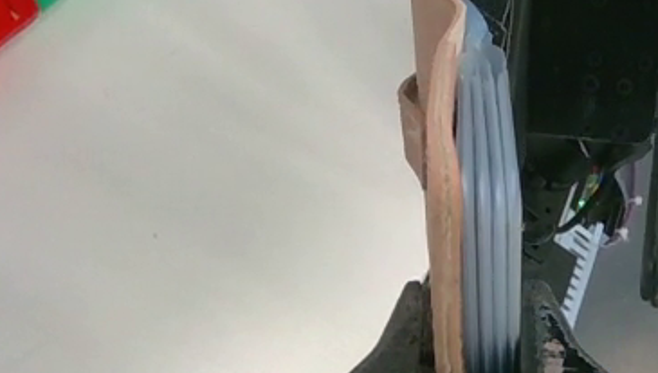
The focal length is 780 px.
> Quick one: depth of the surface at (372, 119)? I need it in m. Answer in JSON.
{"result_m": 0.620}
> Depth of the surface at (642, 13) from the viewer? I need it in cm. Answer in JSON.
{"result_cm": 20.7}
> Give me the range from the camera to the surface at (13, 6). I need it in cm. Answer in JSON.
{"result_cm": 50.2}
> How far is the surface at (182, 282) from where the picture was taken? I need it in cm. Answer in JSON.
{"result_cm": 50.9}
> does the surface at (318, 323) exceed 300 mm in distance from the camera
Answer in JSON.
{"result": true}
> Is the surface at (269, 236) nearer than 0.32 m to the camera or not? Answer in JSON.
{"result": false}
